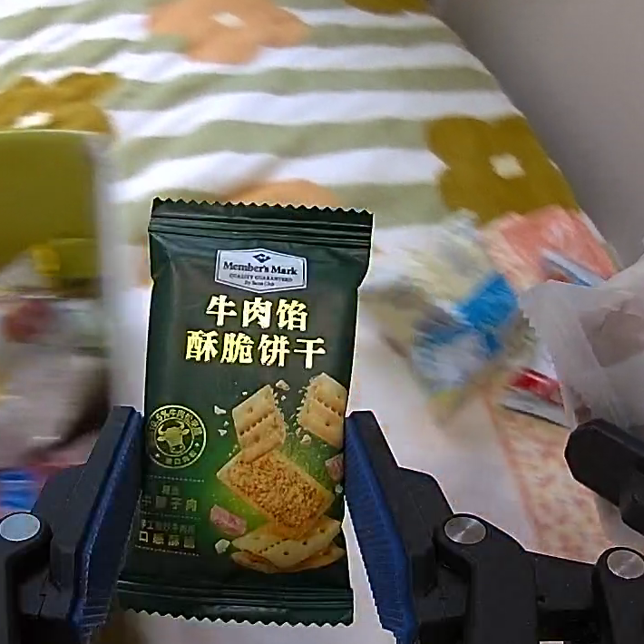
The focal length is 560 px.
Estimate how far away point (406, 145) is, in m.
0.816
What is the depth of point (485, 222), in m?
0.749
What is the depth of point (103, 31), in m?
0.902
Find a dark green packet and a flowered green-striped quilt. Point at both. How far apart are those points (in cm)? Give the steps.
Dark green packet: pixel (256, 290), depth ≈ 11.1 cm
Flowered green-striped quilt: pixel (231, 77), depth ≈ 85.5 cm
Gap across the image ≈ 33.5 cm
Depth gap = 85.5 - 11.1 = 74.4 cm
Distance = √(gap across the image² + depth gap²) = √(33.5² + 74.4²) = 81.6 cm
